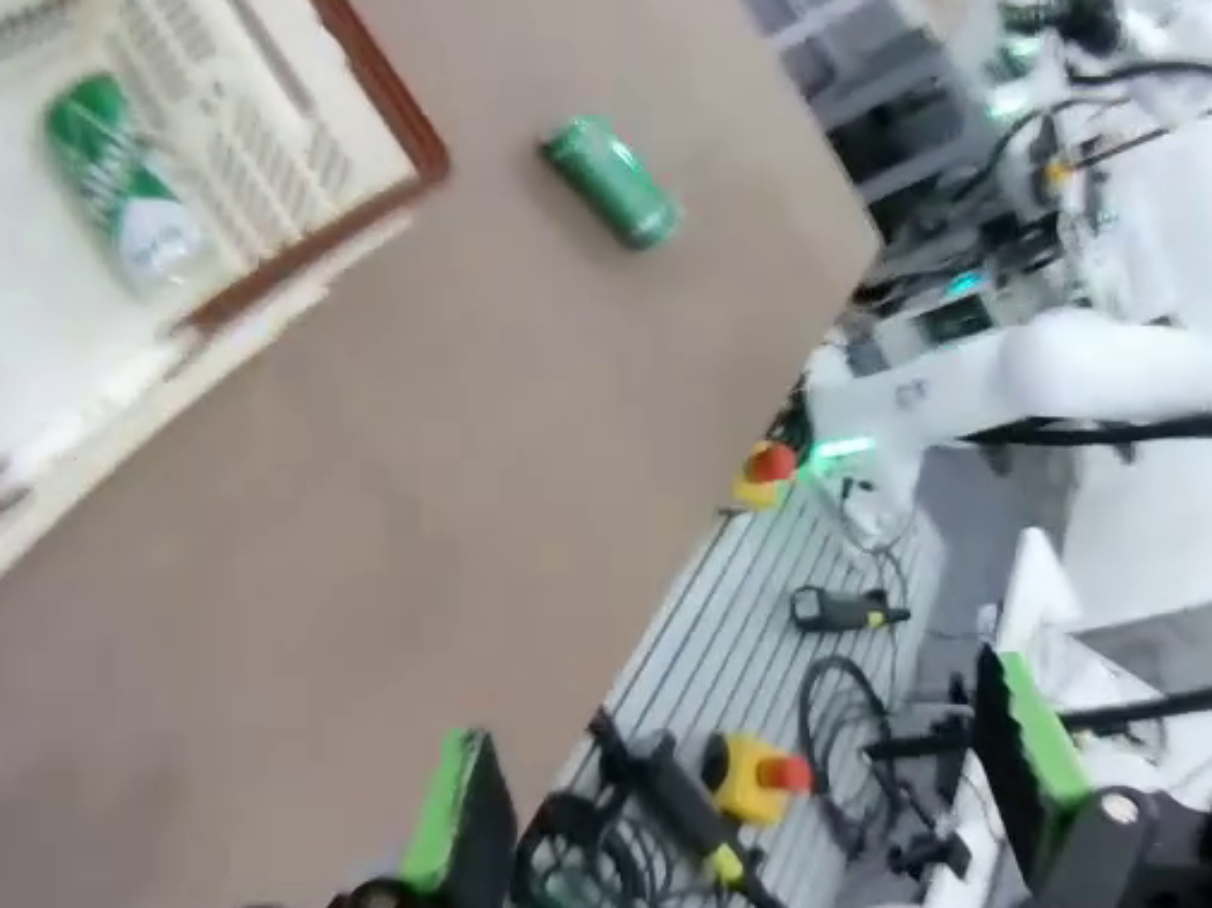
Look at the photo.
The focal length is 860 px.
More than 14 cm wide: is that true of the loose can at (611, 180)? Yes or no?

no

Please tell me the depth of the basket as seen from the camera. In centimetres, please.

33.0

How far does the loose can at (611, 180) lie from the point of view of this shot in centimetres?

68.8

